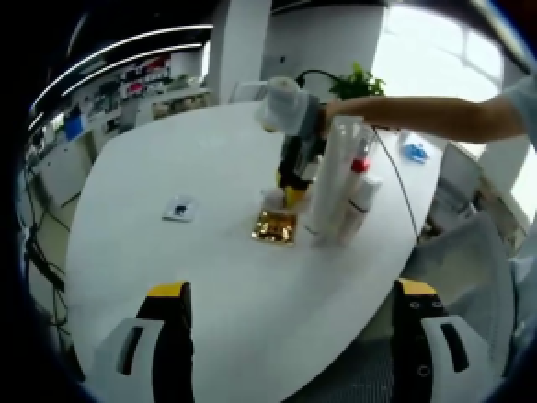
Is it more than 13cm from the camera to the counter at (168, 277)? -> yes
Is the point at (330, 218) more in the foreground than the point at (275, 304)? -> no
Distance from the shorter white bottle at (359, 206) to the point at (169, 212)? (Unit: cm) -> 30.8
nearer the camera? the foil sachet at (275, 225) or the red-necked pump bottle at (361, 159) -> red-necked pump bottle
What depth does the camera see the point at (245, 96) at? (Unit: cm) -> 108.4
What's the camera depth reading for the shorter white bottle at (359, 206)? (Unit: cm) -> 21.1
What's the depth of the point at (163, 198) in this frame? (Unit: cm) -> 29.1
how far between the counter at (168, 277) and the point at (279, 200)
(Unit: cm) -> 21.5
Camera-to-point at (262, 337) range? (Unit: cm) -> 15.7
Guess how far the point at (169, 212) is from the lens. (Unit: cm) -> 26.9
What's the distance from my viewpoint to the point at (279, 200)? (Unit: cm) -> 30.1
